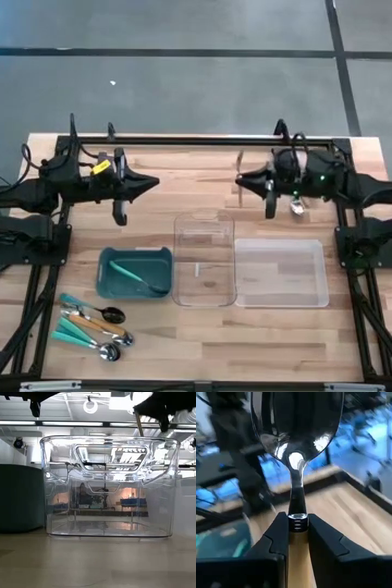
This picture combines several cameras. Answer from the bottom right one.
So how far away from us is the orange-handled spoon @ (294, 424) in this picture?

Maybe 9.3 centimetres.

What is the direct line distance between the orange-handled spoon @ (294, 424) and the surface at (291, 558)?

~6.9 centimetres

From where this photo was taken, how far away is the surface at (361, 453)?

Depth: 307.2 centimetres.

